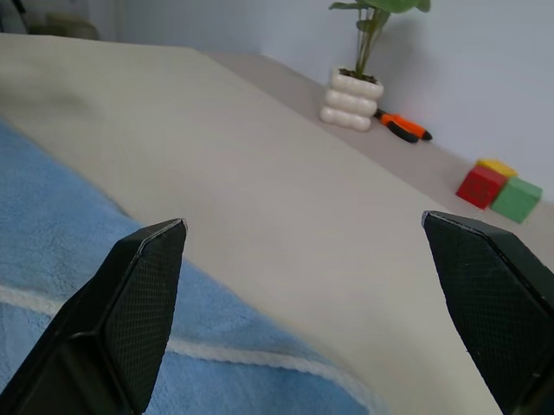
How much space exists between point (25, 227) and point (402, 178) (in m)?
0.406

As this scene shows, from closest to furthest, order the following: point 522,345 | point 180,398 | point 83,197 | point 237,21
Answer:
point 522,345 < point 180,398 < point 83,197 < point 237,21

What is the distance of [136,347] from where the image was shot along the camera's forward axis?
0.067m

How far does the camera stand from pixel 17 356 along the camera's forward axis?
0.557 feet

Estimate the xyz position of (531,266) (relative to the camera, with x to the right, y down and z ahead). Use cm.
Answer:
(5.0, 1.1, 6.6)

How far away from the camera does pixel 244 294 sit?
23.7cm

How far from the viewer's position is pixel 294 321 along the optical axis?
0.745 ft

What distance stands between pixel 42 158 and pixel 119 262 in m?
0.286

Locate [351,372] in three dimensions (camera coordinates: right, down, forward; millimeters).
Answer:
(47, 99, 204)

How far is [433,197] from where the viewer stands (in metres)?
0.421

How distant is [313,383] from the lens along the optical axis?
0.186 m

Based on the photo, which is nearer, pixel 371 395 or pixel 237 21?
pixel 371 395

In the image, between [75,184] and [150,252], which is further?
[75,184]

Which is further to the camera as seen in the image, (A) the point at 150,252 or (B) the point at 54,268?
(B) the point at 54,268

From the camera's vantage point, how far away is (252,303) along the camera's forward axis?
0.232 m

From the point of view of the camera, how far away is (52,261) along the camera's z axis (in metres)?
0.212

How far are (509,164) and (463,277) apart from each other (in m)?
0.534

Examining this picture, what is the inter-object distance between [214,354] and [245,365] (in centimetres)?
1.8

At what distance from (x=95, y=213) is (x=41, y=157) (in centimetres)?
9.2

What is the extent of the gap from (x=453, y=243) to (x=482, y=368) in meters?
0.029

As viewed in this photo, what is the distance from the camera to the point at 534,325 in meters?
0.060

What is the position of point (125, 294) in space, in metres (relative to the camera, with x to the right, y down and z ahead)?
(-0.028, 0.016, 0.063)

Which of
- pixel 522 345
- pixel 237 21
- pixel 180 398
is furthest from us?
pixel 237 21
